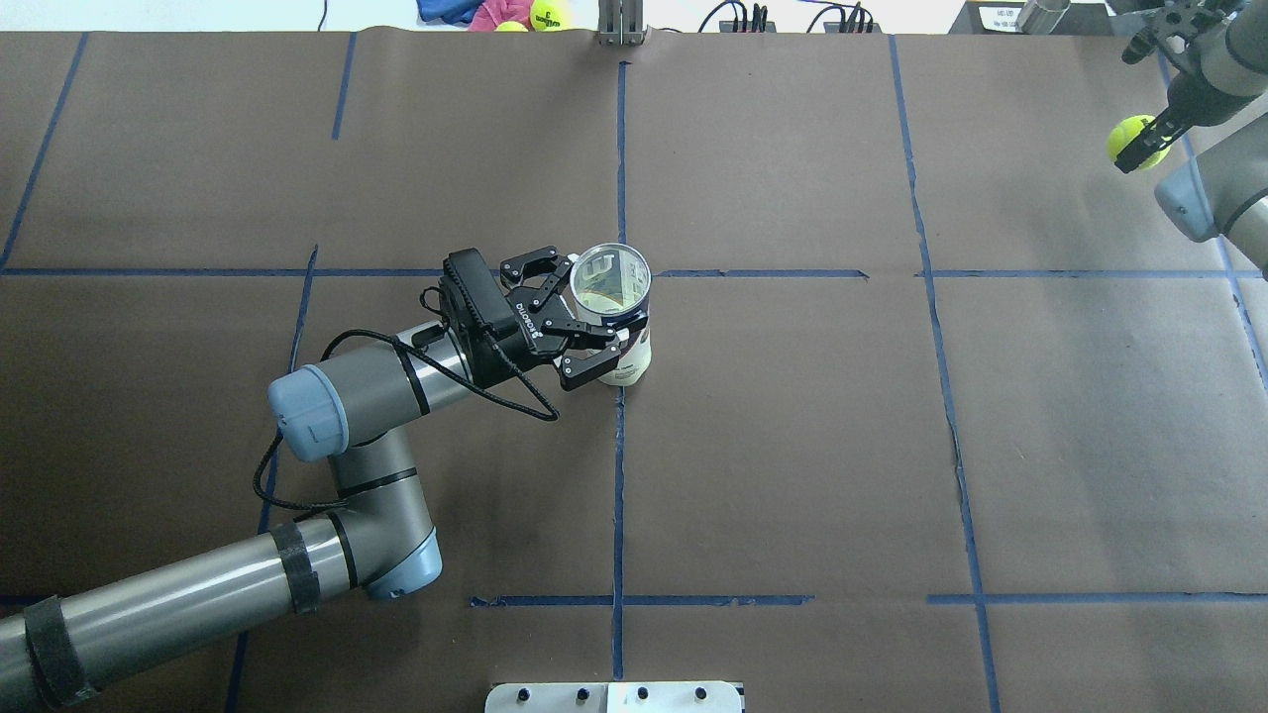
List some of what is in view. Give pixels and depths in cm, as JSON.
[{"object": "small metal cup", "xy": [1035, 16], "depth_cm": 107.7}, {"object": "blue cloth", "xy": [452, 12], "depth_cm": 117.8}, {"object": "yellow spare tennis ball", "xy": [545, 15], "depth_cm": 112.1}, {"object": "aluminium frame post", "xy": [619, 21], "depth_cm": 98.9}]
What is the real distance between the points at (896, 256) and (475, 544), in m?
0.635
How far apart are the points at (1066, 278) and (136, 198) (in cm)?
123.7
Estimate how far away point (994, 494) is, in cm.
79.8
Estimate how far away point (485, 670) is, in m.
0.731
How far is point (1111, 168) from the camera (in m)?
0.951
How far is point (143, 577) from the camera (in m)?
0.556
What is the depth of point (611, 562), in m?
0.768
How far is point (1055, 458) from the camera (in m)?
0.818
